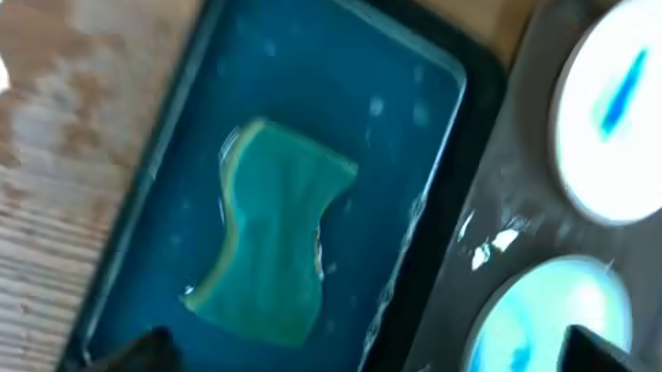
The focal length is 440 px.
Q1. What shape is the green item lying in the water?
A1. An hourglass shape, narrower in the middle

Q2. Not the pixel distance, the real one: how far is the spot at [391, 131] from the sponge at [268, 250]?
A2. roughly 11.4 centimetres

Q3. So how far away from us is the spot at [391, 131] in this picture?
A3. roughly 29.8 centimetres

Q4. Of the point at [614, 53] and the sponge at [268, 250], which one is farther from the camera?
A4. the point at [614, 53]

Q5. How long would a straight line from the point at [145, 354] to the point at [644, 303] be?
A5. roughly 49.2 centimetres

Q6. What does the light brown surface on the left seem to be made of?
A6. Wood

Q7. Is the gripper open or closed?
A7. The gripper looks open, with its dark fingertips far apart at the bottom edge of the view.

